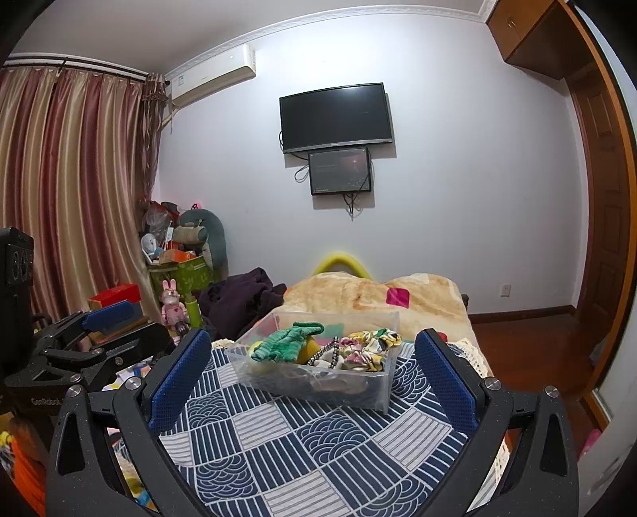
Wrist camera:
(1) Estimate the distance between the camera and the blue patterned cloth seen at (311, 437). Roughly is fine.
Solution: 26 centimetres
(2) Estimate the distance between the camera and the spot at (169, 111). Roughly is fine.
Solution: 173 centimetres
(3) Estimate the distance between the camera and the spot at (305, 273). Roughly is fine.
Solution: 180 centimetres
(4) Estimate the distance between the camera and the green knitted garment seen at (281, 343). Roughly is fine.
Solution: 32 centimetres
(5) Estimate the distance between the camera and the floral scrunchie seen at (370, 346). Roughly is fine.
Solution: 29 centimetres
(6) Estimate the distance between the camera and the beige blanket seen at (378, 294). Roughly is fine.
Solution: 85 centimetres
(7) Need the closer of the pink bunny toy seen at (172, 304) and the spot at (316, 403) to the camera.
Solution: the spot at (316, 403)
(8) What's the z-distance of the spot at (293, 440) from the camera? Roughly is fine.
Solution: 26 centimetres
